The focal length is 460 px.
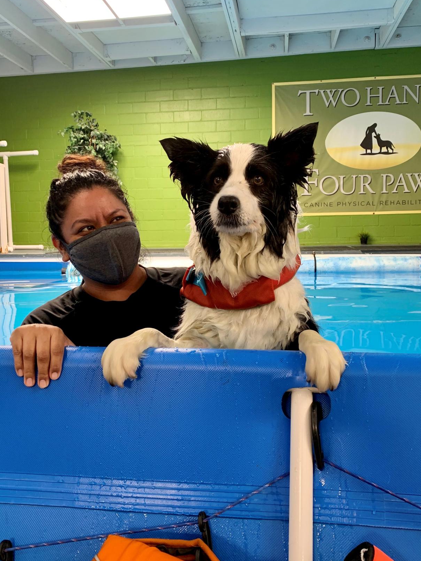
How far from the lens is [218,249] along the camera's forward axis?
5.06 ft

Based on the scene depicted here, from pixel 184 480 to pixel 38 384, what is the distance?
15.7 inches

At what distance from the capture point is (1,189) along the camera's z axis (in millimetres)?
7666

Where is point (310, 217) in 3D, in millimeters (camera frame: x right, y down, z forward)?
(1708, -1078, 8003)

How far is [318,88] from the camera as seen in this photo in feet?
25.5

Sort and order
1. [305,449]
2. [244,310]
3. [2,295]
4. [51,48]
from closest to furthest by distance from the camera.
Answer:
[305,449], [244,310], [2,295], [51,48]

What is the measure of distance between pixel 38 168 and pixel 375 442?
8.55 metres

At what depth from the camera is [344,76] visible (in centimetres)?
774

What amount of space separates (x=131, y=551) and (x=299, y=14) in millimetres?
7420

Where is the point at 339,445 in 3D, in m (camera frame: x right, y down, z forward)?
(0.27, 0.34, 0.97)

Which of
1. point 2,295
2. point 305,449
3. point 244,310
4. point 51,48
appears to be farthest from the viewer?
point 51,48

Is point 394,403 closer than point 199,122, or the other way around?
point 394,403

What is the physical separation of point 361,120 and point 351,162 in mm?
703

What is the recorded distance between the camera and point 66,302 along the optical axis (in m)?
1.75

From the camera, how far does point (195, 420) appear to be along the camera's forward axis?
3.38ft

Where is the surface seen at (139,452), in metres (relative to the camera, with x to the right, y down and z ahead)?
(-0.16, 0.38, 1.03)

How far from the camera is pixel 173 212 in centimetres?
820

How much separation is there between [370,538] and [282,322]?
2.09 feet

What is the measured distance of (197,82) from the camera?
8.00 metres

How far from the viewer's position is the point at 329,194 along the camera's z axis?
790cm

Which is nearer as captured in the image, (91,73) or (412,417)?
(412,417)

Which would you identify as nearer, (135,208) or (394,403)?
(394,403)

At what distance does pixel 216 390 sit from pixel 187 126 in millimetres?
7683
